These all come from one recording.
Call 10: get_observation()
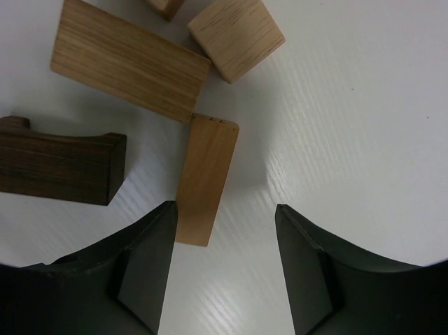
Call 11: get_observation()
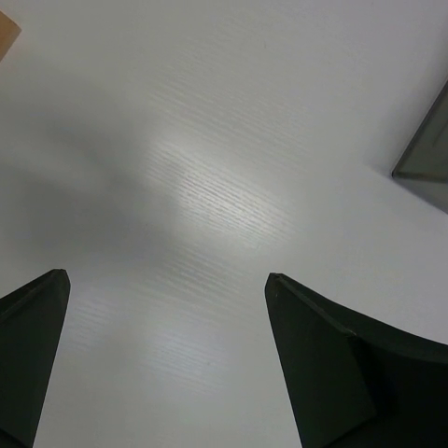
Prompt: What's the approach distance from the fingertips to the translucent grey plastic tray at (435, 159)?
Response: 13 cm

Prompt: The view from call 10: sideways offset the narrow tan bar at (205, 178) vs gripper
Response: left 1 cm

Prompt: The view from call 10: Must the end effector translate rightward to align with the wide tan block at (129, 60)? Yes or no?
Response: no

